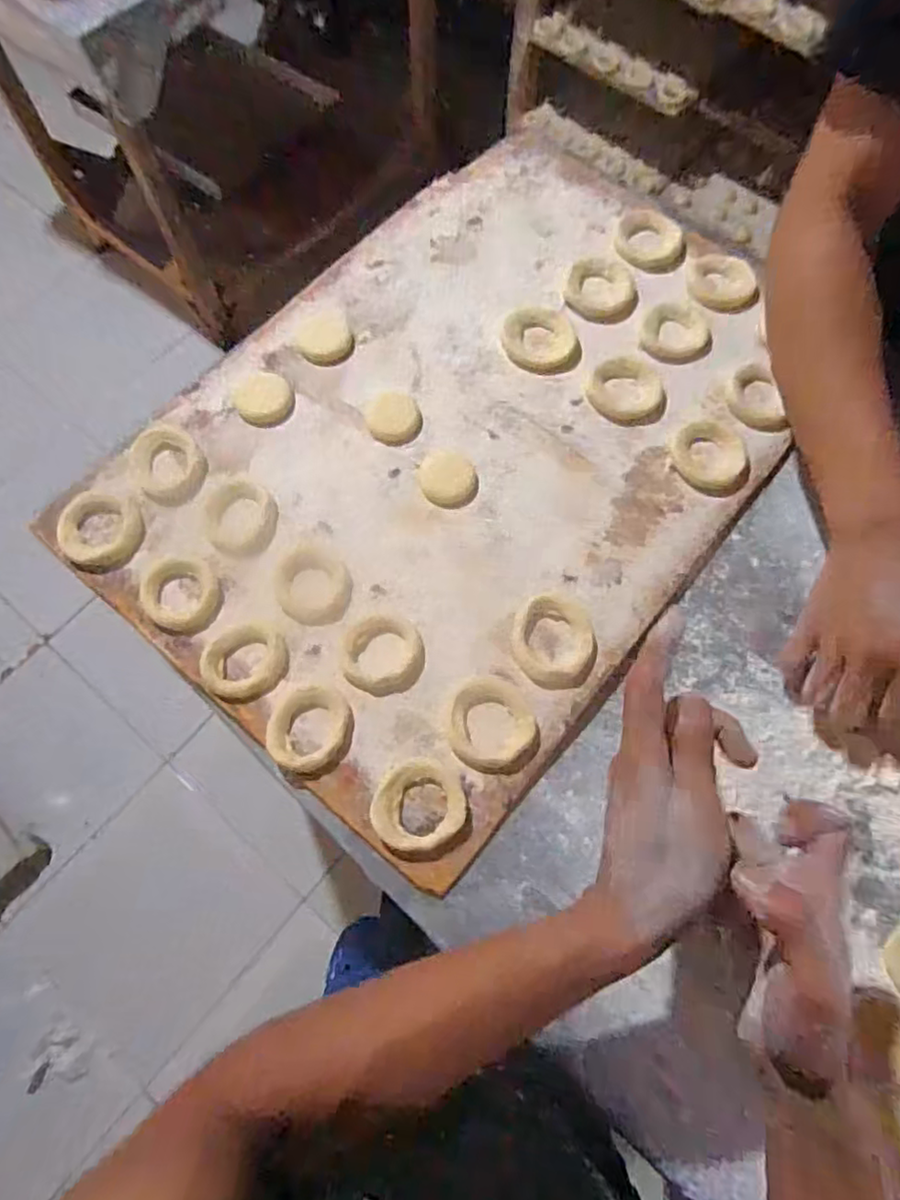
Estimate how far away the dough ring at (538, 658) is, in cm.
47.5
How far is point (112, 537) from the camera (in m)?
0.494
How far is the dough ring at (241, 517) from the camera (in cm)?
50.4
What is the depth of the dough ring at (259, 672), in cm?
47.1
